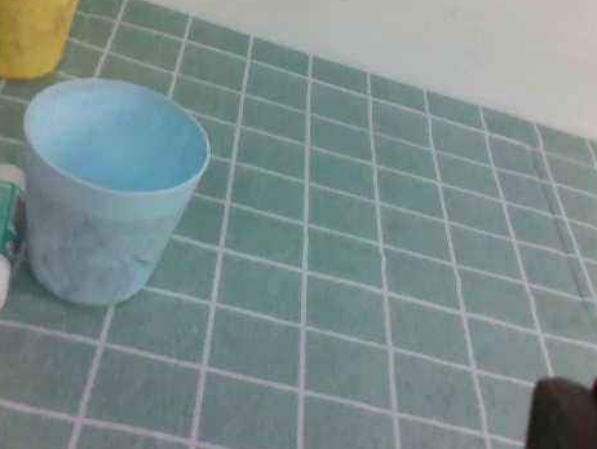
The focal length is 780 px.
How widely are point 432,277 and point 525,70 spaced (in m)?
0.243

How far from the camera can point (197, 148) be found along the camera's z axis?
0.359m

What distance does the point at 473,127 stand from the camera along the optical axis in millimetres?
611

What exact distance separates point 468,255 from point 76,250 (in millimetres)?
253

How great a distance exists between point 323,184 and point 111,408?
214mm

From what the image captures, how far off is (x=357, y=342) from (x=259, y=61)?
0.816 feet

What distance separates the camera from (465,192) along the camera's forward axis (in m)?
0.544

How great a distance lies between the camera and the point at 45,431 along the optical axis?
316 millimetres

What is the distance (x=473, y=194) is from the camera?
1.786 ft

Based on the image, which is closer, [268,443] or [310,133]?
[268,443]

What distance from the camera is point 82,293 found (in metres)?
0.363

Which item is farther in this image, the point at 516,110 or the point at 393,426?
the point at 516,110

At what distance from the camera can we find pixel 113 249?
35.1 centimetres

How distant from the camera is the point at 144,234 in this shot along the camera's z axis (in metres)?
0.347

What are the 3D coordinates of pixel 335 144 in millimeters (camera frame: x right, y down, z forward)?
(25, -54, 529)

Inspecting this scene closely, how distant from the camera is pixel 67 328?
352mm

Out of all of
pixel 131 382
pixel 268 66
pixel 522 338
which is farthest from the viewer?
pixel 268 66

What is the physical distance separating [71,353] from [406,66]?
0.380m

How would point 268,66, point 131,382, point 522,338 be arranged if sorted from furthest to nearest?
1. point 268,66
2. point 522,338
3. point 131,382

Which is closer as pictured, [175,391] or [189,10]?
[175,391]

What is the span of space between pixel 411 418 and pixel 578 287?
0.182 m

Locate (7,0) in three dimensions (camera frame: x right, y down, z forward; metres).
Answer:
(-0.160, -0.123, 0.427)

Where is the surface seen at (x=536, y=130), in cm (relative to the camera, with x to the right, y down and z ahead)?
(19.2, -7.6, 64.2)
